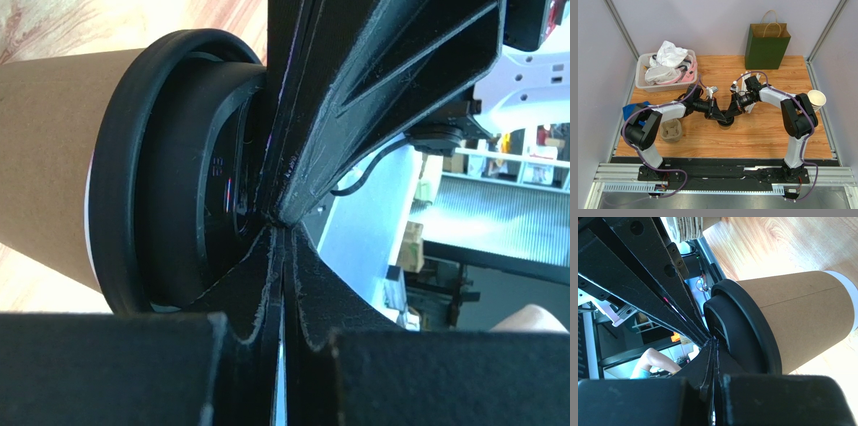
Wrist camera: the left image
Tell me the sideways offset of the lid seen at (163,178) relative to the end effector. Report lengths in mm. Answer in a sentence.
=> The TCP must translate sideways to align with the lid seen at (163,178), by 26 millimetres to the left.
